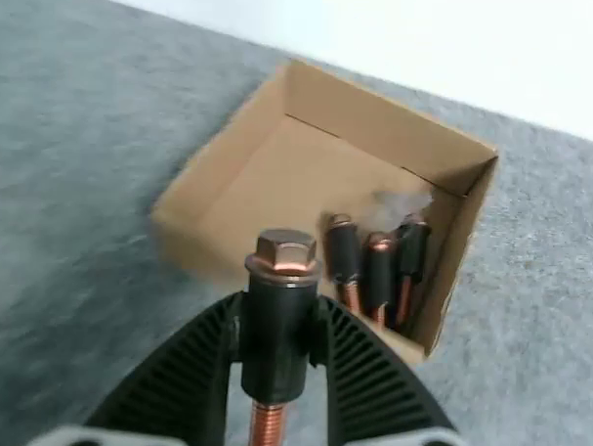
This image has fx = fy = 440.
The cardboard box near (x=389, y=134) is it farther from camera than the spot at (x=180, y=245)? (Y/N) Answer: Y
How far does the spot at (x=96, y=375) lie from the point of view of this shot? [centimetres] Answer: It's 23.4 centimetres away.
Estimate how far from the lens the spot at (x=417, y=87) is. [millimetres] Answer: Approximately 396 millimetres.
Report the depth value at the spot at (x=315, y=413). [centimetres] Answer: 23.6 centimetres.
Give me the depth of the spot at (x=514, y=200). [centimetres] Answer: Estimated at 33.8 centimetres.
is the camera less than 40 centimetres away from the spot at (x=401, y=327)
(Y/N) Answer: Y
